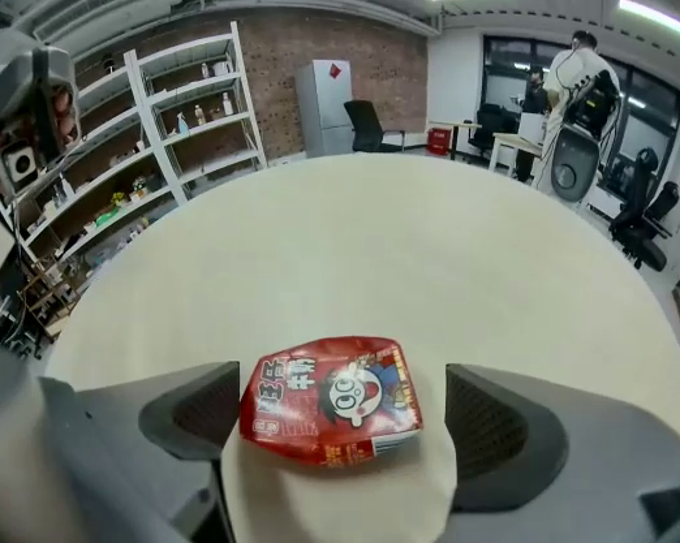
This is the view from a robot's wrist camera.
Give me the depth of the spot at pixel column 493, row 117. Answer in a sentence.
In this image, the depth of the spot at pixel column 493, row 117 is roughly 246.6 centimeters.

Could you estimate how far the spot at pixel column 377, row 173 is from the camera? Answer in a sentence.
The spot at pixel column 377, row 173 lies at roughly 41.5 centimeters from the camera.

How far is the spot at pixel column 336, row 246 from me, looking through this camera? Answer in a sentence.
In this image, the depth of the spot at pixel column 336, row 246 is roughly 25.7 centimeters.

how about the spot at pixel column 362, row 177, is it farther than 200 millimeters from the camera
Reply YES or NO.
YES

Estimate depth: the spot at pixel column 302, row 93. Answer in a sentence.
In camera coordinates, the spot at pixel column 302, row 93 has a depth of 204.0 centimeters.

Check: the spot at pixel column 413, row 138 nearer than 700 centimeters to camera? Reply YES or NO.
YES

